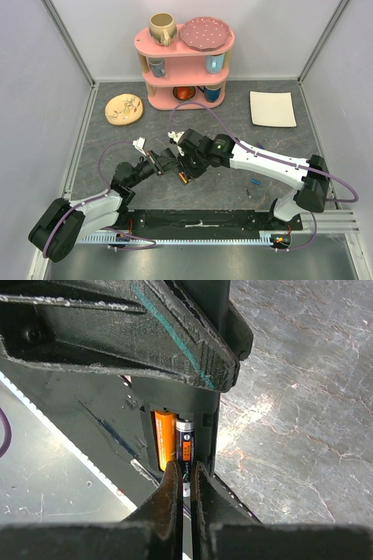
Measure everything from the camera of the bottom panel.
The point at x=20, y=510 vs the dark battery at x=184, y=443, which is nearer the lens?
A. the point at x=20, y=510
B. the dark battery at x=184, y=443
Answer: B.
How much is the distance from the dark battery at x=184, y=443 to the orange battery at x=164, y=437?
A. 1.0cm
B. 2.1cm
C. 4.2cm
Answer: A.
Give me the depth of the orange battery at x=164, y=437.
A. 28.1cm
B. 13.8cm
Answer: B.
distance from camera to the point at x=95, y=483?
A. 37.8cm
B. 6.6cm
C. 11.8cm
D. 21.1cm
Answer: A.
